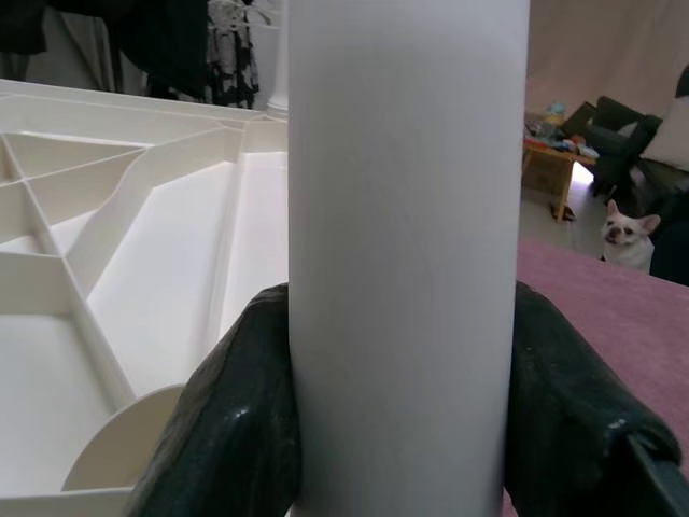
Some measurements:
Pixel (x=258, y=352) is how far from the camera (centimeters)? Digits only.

6.4

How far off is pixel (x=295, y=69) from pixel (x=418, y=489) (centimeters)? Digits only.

6.2

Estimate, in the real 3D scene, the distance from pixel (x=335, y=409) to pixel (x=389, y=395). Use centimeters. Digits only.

0.8

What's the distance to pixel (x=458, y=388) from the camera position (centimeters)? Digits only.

6.0

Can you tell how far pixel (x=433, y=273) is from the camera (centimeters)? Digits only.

5.8

